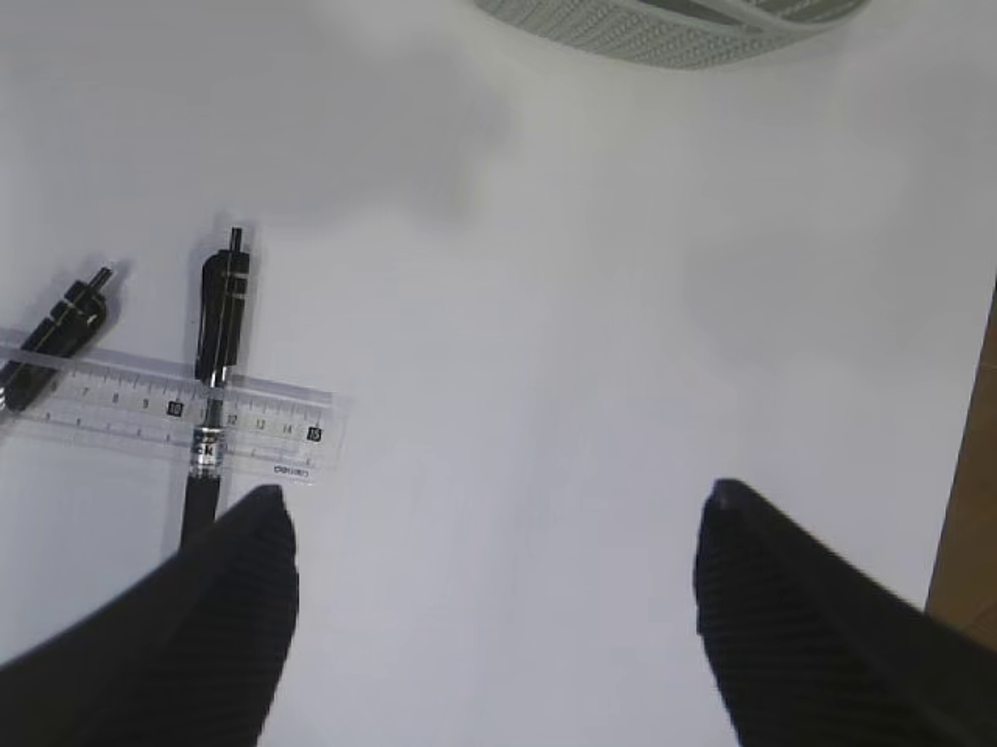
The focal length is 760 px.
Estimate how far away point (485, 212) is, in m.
0.315
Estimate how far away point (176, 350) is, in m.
0.288
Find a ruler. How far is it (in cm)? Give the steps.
Location: (109, 400)
Edges: (161, 457), (176, 367)
Size in the image = sqrt((176 - 161)**2 + (457 - 367)**2) = 91 px
Real size ~ 3.4 cm
Distance from the camera = focal length * real size / size in the image = 760 * 3.4 / 91 = 28.4 cm
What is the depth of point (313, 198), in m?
0.298
